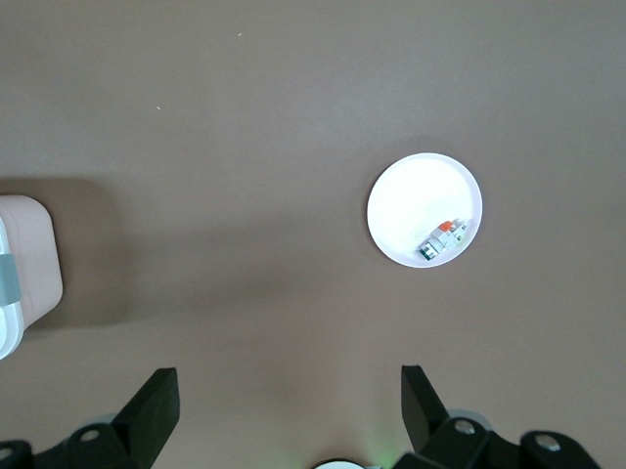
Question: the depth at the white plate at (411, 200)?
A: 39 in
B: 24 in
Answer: B

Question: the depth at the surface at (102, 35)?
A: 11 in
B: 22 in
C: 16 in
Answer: B

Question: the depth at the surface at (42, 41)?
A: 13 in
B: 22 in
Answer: B

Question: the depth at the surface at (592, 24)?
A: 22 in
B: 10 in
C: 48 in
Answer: A

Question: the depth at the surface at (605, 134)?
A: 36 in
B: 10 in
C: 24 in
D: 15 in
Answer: C

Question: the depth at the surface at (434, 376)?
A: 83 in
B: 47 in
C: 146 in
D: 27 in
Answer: D

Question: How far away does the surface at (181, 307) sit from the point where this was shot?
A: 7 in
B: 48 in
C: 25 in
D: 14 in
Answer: C

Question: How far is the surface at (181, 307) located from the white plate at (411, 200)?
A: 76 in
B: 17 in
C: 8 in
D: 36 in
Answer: B

